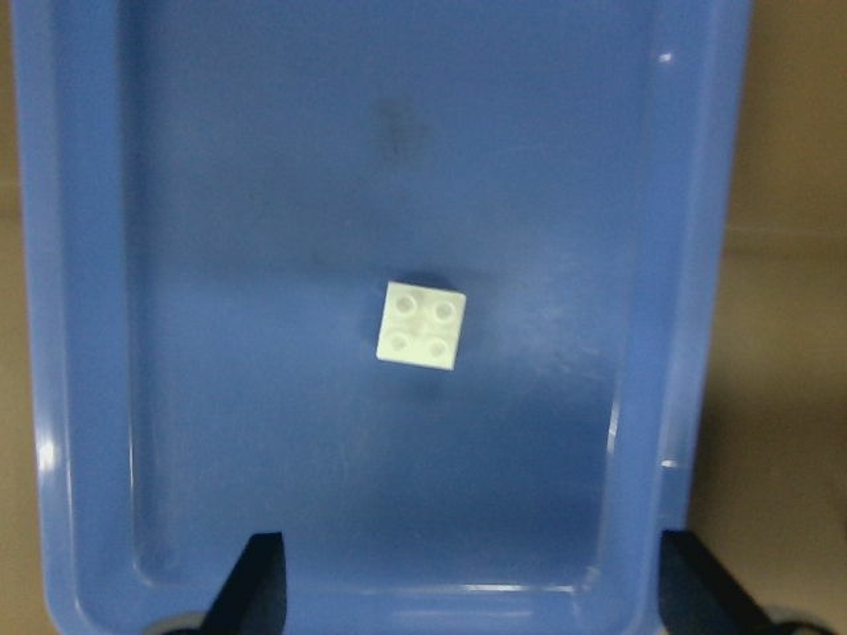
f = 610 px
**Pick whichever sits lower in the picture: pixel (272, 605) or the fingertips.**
Pixel (272, 605).

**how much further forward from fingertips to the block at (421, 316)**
3.4 in.

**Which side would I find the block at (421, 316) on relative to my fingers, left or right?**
Left.

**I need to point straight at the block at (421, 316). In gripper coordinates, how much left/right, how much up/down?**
Left: 0.6 in; up: 1.9 in.

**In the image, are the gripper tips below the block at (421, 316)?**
Yes.

